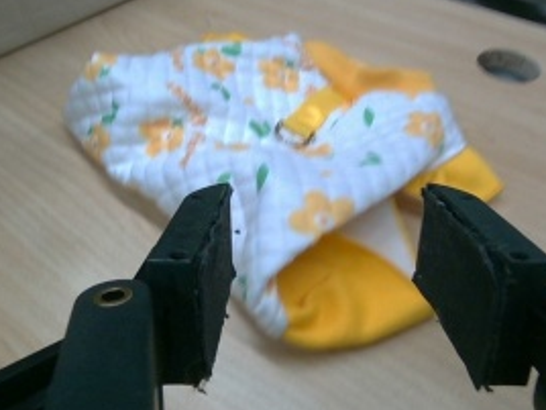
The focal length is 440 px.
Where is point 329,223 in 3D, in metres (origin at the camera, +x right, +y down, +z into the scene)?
(0.024, 0.008, 0.190)

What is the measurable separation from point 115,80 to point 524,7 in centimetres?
176.1

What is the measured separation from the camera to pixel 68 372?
55 millimetres

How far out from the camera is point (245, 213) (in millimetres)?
205

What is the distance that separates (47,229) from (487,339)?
231 mm

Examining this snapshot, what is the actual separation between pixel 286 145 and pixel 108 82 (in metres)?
0.106

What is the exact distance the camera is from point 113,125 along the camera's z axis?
24.9cm

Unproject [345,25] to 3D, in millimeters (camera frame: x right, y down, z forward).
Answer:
(64, -159, 384)

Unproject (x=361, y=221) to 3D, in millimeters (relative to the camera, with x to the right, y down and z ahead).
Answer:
(49, 9, 242)

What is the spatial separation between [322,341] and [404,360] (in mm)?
37

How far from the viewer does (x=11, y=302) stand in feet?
0.703

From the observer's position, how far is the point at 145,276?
72 mm

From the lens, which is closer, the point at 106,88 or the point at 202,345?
the point at 202,345

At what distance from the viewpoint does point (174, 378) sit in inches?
3.02

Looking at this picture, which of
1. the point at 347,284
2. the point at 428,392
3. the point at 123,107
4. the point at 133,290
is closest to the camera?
the point at 133,290

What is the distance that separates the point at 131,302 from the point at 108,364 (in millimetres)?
12

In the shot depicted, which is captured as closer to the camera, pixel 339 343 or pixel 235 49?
pixel 339 343

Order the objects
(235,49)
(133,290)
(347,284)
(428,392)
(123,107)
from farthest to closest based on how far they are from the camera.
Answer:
(235,49), (123,107), (347,284), (428,392), (133,290)

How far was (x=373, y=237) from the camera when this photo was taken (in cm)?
23.5

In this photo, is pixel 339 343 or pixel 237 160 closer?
pixel 339 343

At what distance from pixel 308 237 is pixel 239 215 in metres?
0.039

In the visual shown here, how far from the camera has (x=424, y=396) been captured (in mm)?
183

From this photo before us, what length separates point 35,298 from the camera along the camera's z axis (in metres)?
0.216
